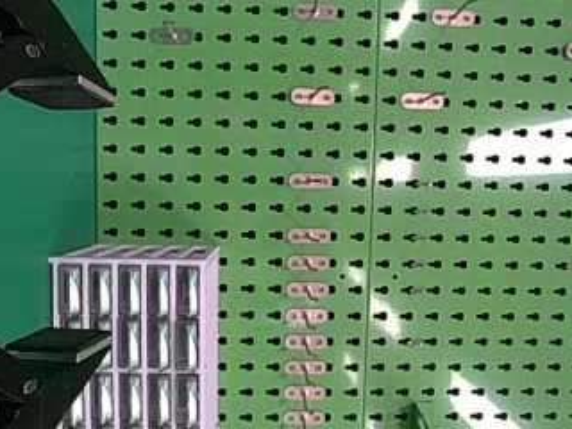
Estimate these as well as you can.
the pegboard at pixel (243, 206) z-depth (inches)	28.1
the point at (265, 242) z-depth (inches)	27.6
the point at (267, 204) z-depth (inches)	27.4
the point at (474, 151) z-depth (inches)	27.8
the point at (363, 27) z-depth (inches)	27.0
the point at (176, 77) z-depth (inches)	26.6
